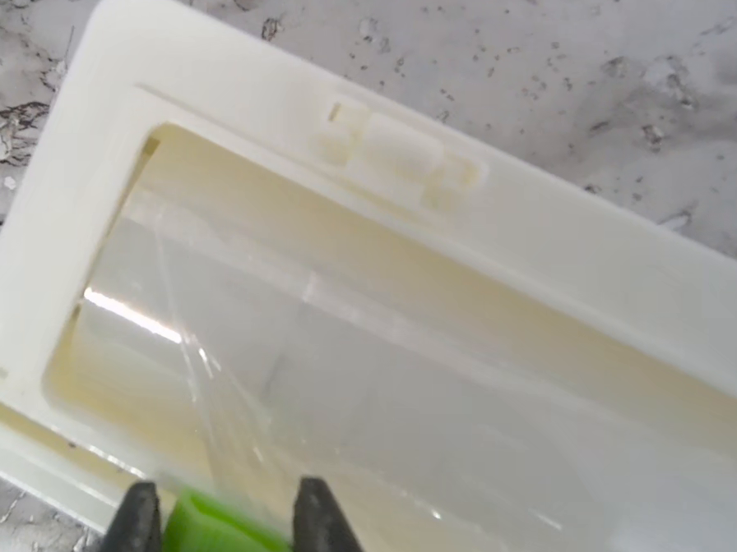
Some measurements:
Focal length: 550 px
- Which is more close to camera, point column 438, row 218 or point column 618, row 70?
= point column 438, row 218
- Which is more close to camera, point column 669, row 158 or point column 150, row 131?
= point column 150, row 131
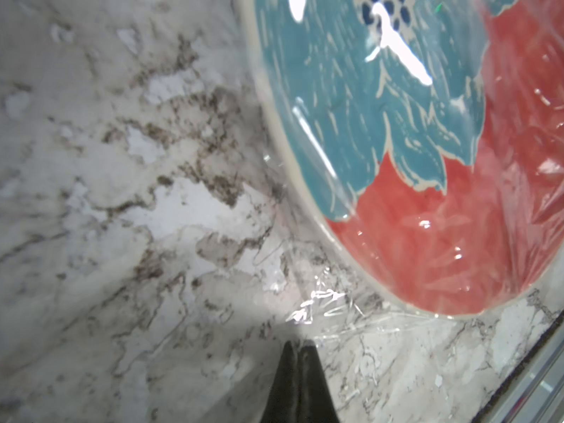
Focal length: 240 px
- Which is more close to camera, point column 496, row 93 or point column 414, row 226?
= point column 414, row 226
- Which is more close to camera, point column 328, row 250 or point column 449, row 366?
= point column 328, row 250
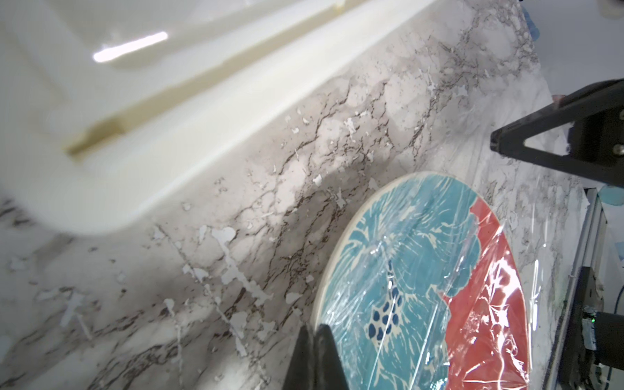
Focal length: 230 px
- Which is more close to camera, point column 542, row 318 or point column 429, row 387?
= point column 429, row 387
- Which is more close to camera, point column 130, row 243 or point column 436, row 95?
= point column 130, row 243
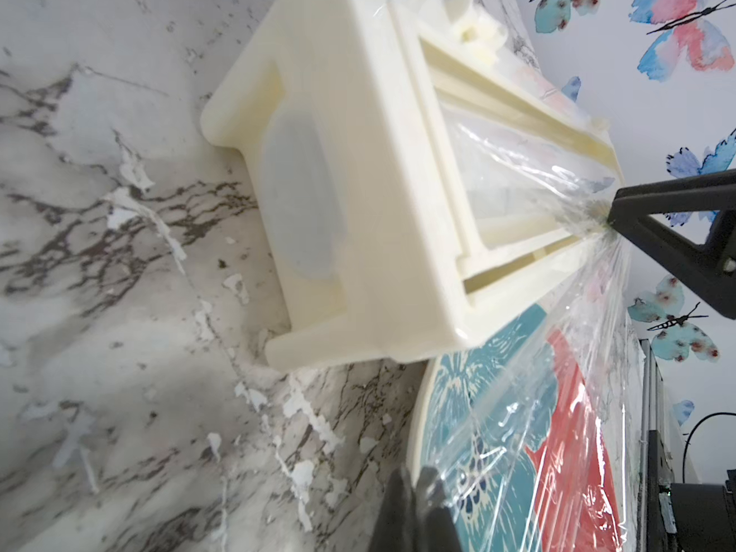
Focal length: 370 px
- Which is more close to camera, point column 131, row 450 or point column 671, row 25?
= point column 131, row 450
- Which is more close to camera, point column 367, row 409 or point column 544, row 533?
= point column 367, row 409
